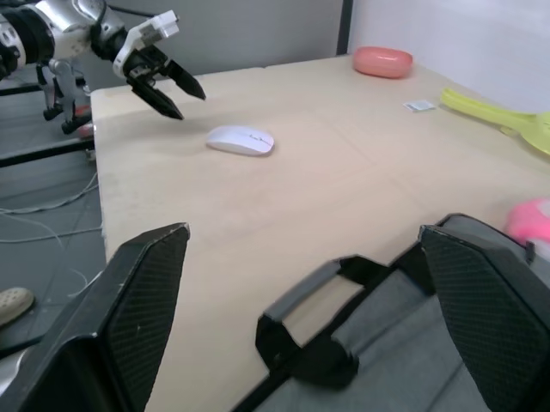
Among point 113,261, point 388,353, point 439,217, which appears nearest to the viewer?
point 113,261

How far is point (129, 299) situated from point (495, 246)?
0.258 feet

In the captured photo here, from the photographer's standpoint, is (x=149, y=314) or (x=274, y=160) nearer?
(x=149, y=314)

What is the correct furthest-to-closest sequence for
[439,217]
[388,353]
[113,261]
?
[439,217], [388,353], [113,261]

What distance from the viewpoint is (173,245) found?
0.292ft

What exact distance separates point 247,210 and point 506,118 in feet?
1.70

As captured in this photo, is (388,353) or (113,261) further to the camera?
(388,353)

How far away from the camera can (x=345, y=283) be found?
1.070 ft

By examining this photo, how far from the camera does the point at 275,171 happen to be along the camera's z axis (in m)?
0.47

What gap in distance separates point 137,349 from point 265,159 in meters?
0.44

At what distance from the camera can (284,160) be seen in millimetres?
498

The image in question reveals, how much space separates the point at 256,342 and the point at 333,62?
0.75 meters

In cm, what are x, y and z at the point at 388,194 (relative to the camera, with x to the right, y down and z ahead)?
(14.7, -1.3, 44.3)

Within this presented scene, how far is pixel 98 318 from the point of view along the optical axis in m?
0.06

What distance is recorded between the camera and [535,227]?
0.36 metres

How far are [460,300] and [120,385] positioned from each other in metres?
0.08

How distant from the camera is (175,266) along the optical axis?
92 mm

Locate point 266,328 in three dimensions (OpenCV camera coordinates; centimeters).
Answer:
(-0.9, 10.7, 28.9)

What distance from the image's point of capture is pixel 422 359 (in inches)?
9.45

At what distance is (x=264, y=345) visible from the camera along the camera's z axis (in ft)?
0.91

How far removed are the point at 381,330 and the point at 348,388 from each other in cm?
5.3

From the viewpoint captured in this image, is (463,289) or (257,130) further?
(257,130)

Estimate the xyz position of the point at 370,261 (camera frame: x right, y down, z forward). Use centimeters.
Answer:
(9.3, 5.7, 33.5)
